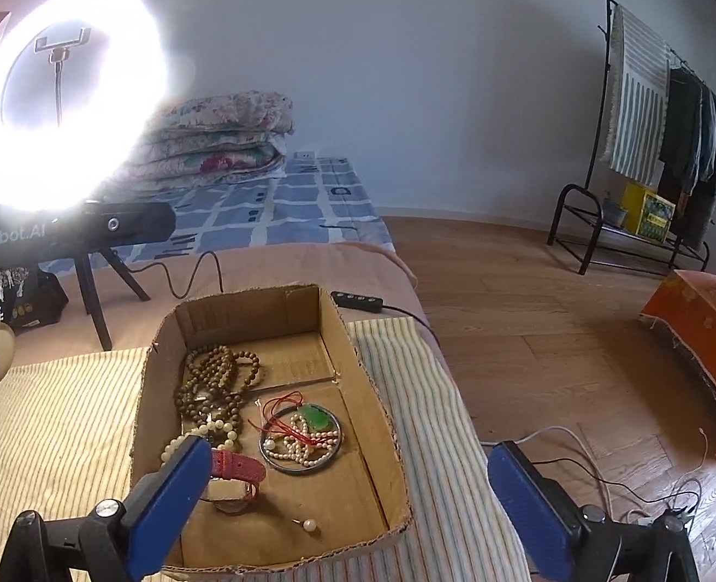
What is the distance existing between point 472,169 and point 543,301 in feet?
2.811

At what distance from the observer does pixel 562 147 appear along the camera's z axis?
1560mm

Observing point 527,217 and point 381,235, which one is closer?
point 381,235

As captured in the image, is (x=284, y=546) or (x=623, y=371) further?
(x=623, y=371)

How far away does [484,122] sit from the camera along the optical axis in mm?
1496

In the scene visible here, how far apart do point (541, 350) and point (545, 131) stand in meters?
1.339

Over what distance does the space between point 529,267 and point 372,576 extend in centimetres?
143.9

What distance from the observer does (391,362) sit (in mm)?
348

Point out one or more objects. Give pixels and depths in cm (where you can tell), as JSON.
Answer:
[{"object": "red watch strap", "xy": [238, 467], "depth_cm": 18.0}, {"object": "single pearl pin", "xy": [310, 525], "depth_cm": 19.1}, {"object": "open cardboard box", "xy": [373, 401], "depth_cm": 23.4}, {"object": "green pendant", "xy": [315, 418], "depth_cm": 27.2}, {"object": "cream bead bracelet", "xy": [230, 436]}, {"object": "metal bangle", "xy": [302, 441]}]

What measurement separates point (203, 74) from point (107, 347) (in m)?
1.438

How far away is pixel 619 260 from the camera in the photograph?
1.601 meters

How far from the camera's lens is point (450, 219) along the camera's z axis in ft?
5.778

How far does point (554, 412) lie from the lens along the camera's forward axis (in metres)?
0.684

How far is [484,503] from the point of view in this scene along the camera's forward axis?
0.219 metres

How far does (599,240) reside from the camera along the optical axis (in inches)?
67.57

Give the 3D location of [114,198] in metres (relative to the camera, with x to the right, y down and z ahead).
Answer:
(-0.876, -0.378, 0.971)

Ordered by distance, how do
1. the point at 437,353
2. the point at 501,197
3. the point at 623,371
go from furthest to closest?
the point at 501,197 > the point at 623,371 > the point at 437,353

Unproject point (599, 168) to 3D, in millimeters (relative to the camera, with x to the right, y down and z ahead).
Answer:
(1314, -727, 1410)
